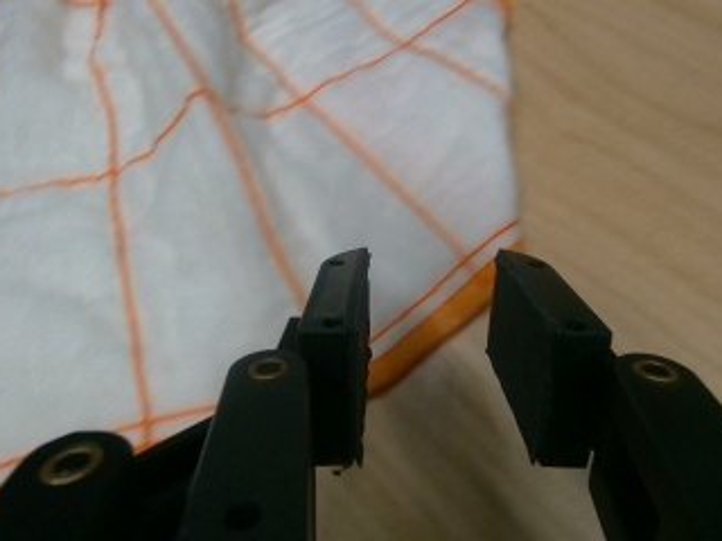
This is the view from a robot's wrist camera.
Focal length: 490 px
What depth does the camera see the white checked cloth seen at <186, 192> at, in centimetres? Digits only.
14.9
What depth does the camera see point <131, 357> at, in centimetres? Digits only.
12.6
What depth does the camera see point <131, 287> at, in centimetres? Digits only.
13.6
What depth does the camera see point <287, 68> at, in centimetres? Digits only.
17.7
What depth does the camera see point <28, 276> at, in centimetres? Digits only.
13.9
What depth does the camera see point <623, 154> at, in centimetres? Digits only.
15.3
